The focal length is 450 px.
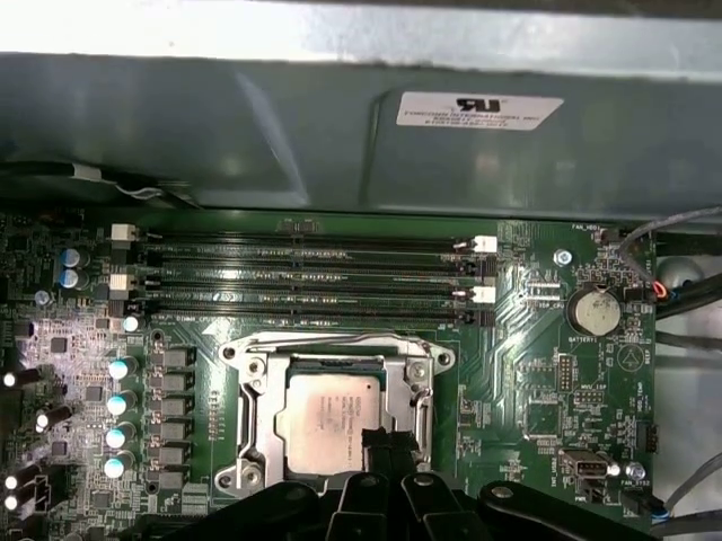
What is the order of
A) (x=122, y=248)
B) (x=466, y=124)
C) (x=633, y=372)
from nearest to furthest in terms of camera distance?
1. (x=466, y=124)
2. (x=122, y=248)
3. (x=633, y=372)

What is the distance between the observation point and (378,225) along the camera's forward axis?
0.20 m

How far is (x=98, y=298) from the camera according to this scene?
19.4cm

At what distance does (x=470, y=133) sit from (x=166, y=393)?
0.17m

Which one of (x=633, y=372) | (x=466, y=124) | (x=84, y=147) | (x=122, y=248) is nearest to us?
(x=466, y=124)

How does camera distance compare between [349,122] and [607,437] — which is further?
[607,437]

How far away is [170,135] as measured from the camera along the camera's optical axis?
0.12m

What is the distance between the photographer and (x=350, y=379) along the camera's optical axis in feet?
0.62

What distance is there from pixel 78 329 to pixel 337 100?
17.1 cm

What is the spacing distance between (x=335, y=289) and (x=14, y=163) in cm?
12.0

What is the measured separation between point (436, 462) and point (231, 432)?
9.1cm

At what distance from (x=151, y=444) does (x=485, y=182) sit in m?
0.17

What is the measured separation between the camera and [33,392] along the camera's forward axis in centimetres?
19.3

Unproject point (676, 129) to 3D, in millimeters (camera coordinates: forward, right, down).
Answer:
(94, 67, -31)

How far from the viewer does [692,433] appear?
214 millimetres

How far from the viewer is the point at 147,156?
138 mm

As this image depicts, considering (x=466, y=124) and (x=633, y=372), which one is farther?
(x=633, y=372)

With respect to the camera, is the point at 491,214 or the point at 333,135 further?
the point at 491,214

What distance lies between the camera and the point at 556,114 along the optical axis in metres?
0.09

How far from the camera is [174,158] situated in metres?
0.14

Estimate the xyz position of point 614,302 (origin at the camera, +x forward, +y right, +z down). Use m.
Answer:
(0.194, 0.111, 0.011)

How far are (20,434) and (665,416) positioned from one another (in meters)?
0.30

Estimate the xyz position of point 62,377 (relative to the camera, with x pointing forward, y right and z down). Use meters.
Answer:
(0.193, -0.131, 0.044)
